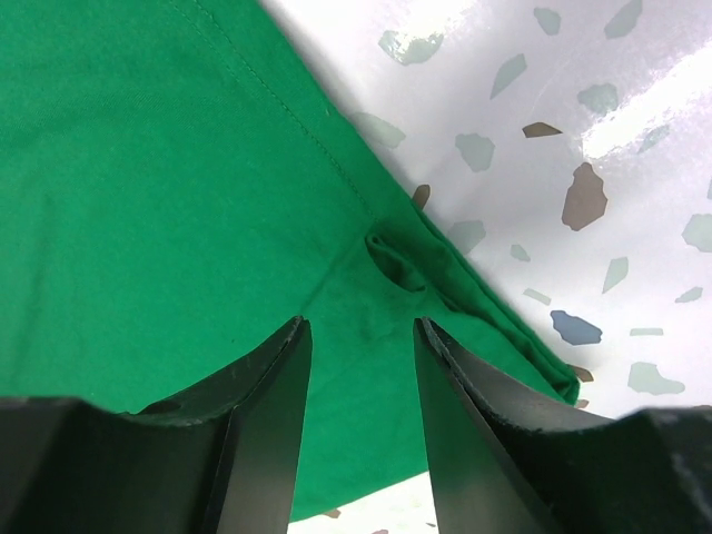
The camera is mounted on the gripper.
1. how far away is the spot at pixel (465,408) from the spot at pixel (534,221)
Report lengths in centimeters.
9.1 centimeters
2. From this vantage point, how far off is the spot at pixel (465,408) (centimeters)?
7.6 centimeters
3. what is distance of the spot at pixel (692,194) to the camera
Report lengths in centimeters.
12.9 centimeters
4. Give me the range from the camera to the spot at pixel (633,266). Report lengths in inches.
5.8 inches
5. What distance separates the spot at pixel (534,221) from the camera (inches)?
5.8 inches
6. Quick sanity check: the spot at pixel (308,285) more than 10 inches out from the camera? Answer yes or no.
No
